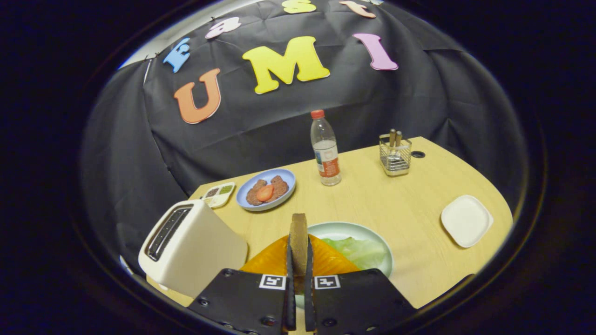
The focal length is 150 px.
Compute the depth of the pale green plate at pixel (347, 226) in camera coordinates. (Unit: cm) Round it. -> 26 cm
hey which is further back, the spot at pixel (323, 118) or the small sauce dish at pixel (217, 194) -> the small sauce dish at pixel (217, 194)
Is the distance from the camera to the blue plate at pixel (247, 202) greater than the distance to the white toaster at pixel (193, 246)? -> yes
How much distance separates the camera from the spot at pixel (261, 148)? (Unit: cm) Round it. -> 73 cm
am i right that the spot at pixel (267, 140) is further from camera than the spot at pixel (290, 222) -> yes
